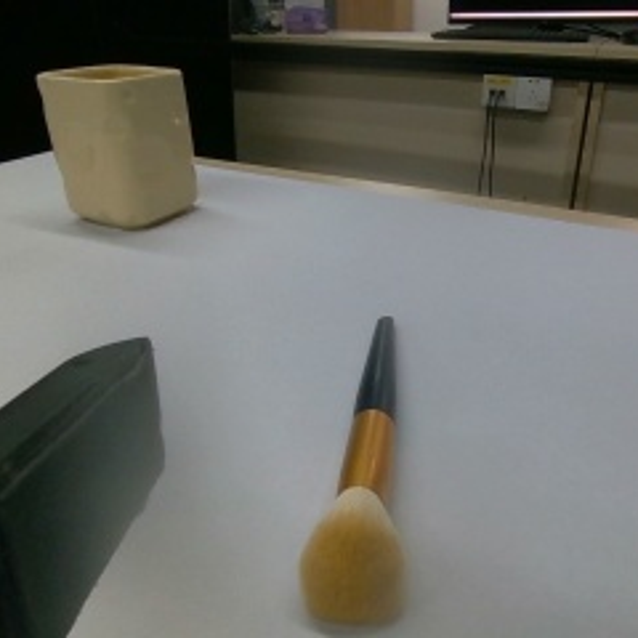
If an editor dragged the two together until they overlapped, respecting occlusion by depth, which of the gold ferrule or the cup would get covered?
the cup
Horizontally in the camera view, the space between the cup and the gold ferrule lies on which side of the cup, right or left?
right
Drawing a vertical divider line midway between the cup and the gold ferrule, which side of it is the gold ferrule on, left or right?
right
If a flash went off at the camera, which object would its light reach last, the gold ferrule or the cup?
the cup
